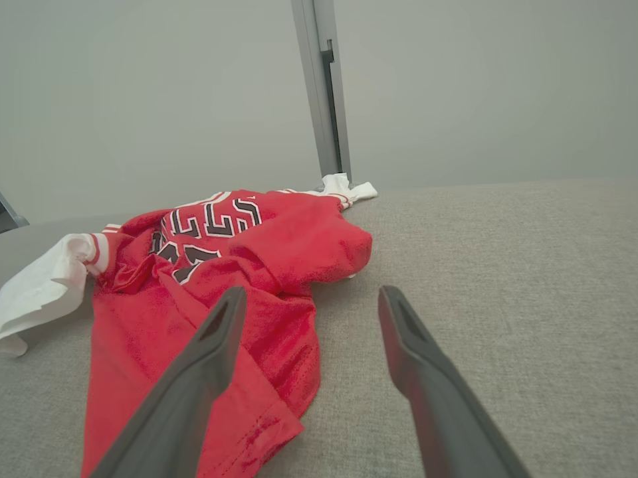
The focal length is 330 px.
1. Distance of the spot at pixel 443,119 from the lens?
61.1 centimetres
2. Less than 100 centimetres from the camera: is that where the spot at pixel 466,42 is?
yep
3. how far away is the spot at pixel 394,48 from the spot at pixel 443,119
14.7 centimetres
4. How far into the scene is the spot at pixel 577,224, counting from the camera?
26.2 centimetres
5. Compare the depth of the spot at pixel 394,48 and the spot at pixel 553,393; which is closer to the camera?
the spot at pixel 553,393
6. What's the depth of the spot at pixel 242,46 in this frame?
60.9 centimetres
